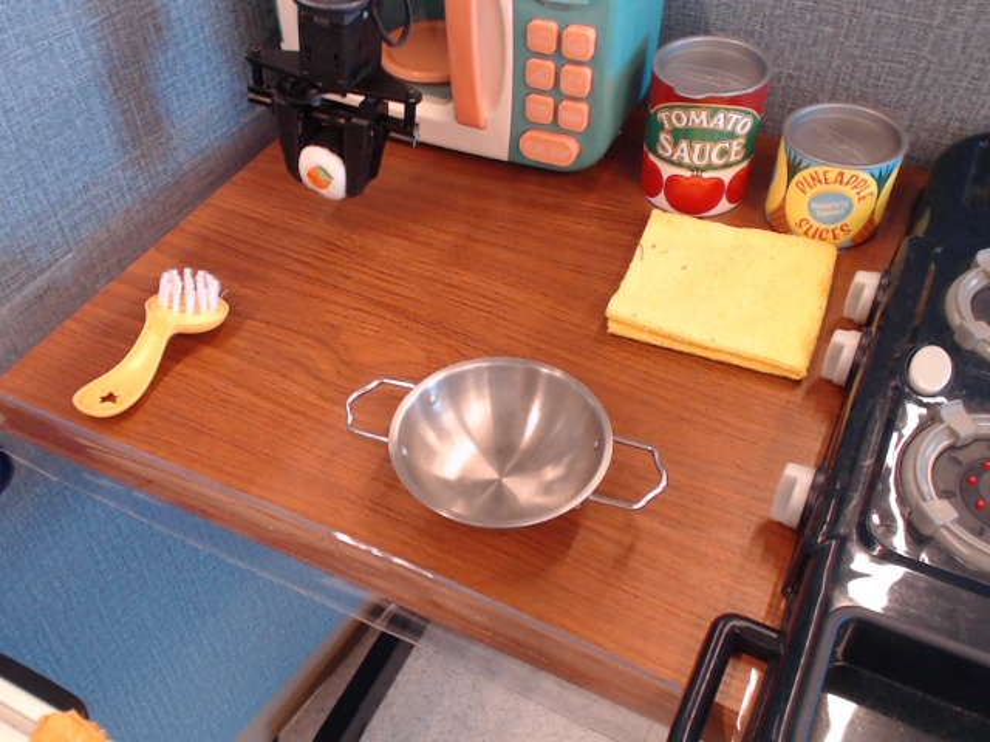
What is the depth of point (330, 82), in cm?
49.8
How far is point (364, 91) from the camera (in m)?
0.50
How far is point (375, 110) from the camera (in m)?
0.51
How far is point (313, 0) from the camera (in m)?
0.47
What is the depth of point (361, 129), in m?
0.51
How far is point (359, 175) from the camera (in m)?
0.53
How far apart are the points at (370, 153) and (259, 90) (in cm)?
7.4
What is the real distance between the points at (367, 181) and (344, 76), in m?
0.06
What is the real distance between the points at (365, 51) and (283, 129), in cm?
6.3
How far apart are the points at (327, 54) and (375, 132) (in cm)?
4.7
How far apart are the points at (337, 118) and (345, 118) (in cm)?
0.5
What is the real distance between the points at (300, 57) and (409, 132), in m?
0.07
